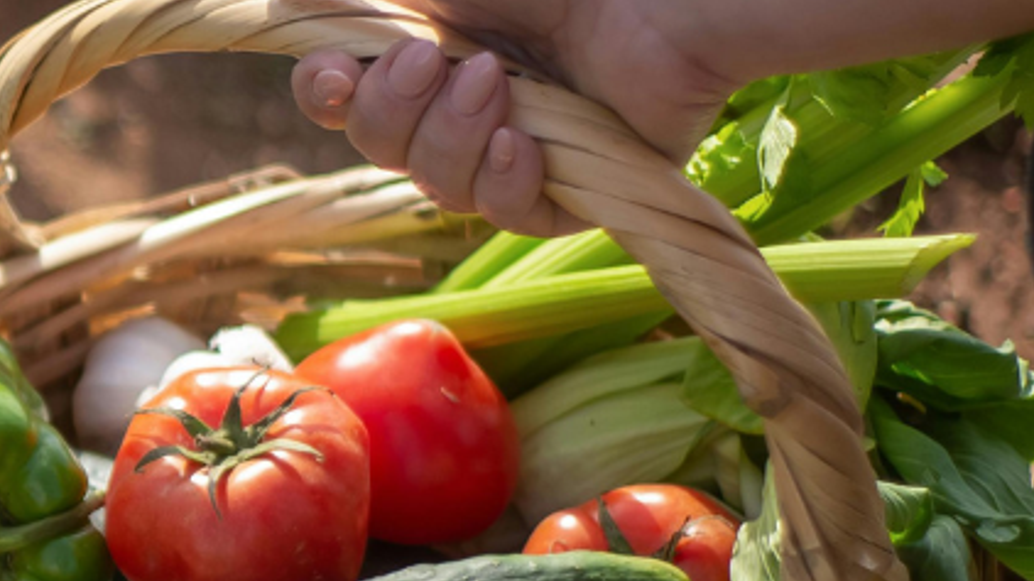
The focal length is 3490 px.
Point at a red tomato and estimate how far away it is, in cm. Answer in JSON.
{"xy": [238, 493], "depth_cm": 102.8}
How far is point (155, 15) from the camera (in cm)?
97.0
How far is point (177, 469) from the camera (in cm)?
104.1
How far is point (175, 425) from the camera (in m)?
1.05
